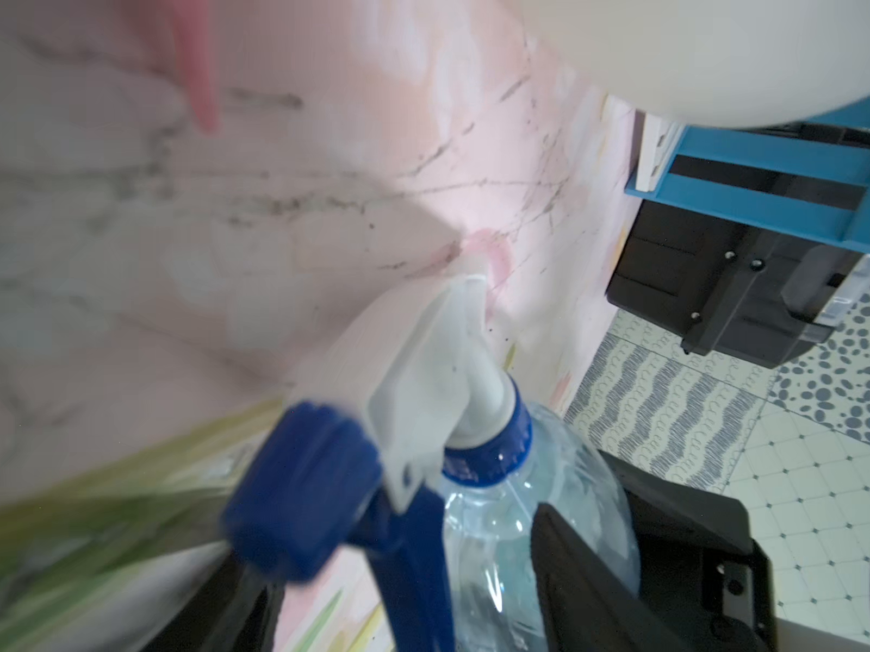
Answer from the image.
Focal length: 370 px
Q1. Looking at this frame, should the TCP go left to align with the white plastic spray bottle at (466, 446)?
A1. No

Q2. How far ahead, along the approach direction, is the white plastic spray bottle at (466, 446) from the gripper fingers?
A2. 0.006 m

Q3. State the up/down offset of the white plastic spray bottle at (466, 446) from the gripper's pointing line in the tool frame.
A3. 0.019 m up

